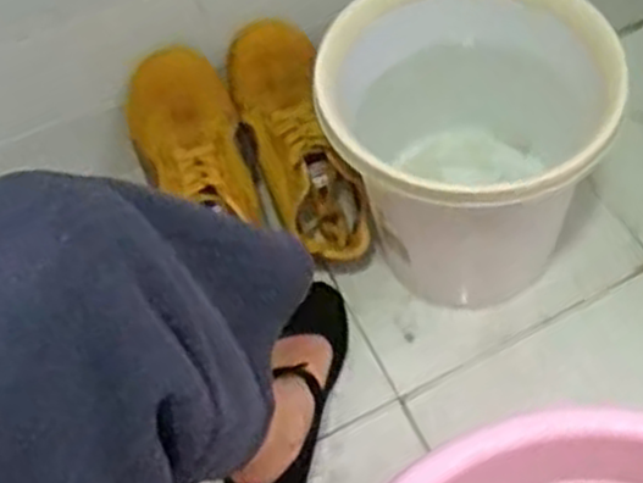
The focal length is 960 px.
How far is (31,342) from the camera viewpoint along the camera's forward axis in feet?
1.424

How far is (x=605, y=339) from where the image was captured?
0.891 meters

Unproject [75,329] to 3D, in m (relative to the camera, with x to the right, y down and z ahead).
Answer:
(-0.105, 0.038, 0.440)

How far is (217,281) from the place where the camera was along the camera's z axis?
2.035ft

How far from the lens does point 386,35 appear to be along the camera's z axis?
847mm

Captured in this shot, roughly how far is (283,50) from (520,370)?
362 millimetres

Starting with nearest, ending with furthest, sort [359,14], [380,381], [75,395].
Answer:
[75,395]
[359,14]
[380,381]

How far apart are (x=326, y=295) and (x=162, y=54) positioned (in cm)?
26.4

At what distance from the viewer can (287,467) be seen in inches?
30.85

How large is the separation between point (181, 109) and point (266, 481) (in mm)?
329

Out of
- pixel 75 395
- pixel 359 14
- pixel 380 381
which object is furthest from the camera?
pixel 380 381

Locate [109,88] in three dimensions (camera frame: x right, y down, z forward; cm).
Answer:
(-18.0, -13.3, 85.9)

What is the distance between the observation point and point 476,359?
0.899 m

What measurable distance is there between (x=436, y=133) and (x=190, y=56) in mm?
236

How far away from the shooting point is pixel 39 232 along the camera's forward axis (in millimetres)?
447

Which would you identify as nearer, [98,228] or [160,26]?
[98,228]

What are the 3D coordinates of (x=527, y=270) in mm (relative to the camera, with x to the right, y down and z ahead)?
(202, 29, 927)

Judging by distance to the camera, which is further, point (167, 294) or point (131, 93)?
point (131, 93)

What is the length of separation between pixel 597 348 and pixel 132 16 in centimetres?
50.9

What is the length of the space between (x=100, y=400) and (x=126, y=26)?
1.492ft

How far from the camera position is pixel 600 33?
0.775 meters

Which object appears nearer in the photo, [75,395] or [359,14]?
[75,395]

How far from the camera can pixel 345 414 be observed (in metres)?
0.888
